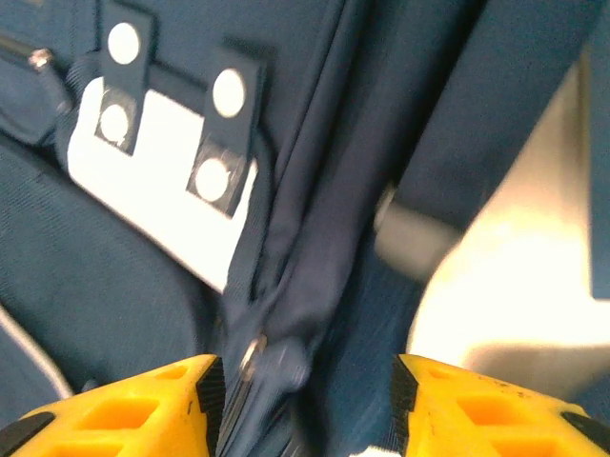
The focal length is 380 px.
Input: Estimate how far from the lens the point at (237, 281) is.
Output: roughly 5.8 in
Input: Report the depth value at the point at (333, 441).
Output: roughly 5.7 in
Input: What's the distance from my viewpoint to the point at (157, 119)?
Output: roughly 6.0 in
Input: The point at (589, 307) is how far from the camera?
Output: roughly 5.0 in
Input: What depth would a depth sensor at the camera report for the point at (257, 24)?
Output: roughly 5.0 in
